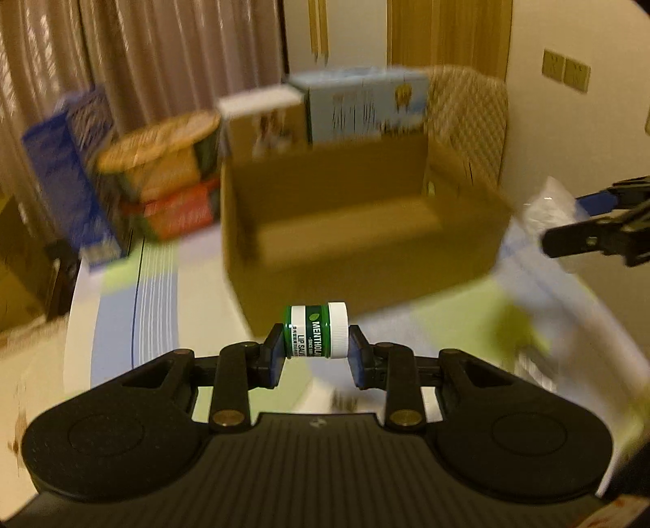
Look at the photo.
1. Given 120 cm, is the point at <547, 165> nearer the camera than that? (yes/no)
yes
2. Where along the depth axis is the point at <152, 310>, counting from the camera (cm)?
approx. 38.5 cm
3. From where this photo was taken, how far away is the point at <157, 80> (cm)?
approx. 106.7 cm
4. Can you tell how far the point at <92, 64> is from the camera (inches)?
approx. 31.4 in
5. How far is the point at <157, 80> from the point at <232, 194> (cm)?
approx. 115.2 cm
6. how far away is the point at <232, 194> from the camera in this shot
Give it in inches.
approx. 16.1 in
